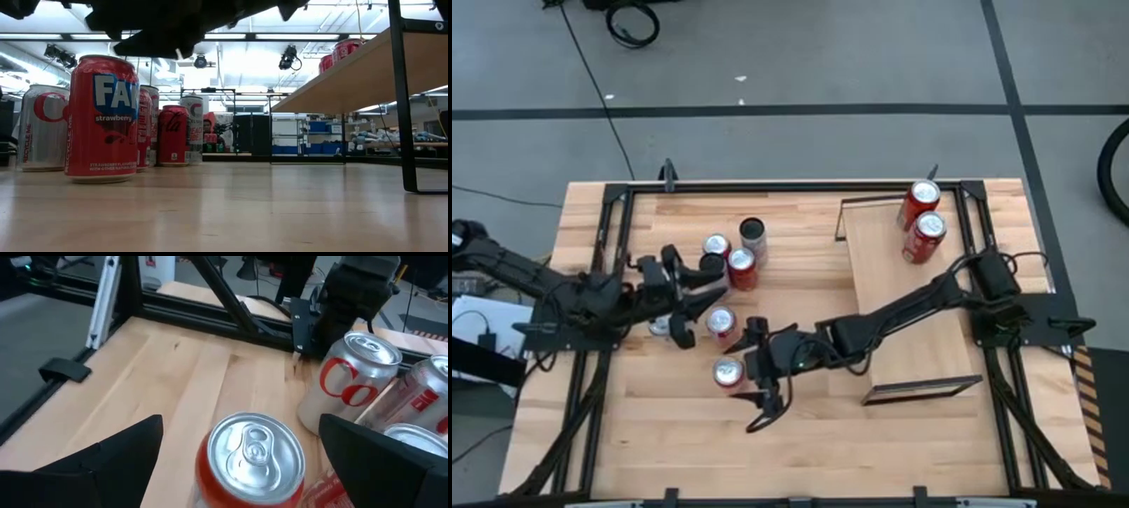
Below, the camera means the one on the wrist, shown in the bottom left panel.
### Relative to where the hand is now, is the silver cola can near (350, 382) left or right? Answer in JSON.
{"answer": "right"}

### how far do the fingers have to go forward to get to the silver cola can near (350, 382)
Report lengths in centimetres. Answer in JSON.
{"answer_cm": 11.0}

